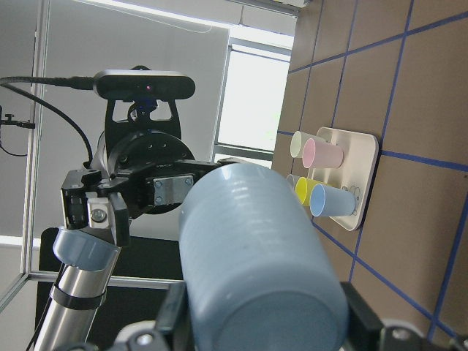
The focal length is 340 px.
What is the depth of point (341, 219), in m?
0.82
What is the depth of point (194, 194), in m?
0.16
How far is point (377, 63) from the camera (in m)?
0.76
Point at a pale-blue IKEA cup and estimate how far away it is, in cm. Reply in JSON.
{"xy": [330, 201], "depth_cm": 74.9}
